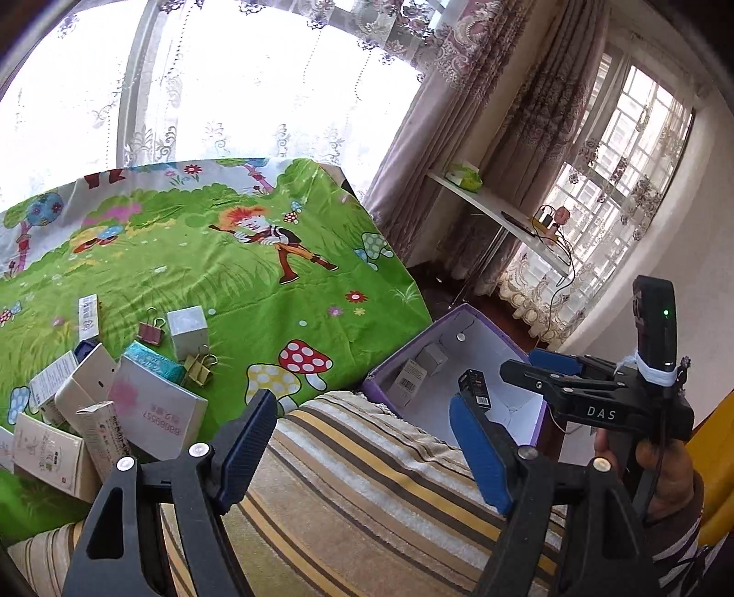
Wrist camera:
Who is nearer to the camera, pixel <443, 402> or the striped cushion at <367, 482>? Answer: the striped cushion at <367, 482>
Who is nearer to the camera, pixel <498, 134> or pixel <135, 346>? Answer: pixel <135, 346>
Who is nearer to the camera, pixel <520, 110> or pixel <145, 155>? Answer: pixel <145, 155>
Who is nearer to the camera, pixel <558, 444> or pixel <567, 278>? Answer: pixel <558, 444>
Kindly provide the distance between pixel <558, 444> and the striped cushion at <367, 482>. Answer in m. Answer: 1.438 m
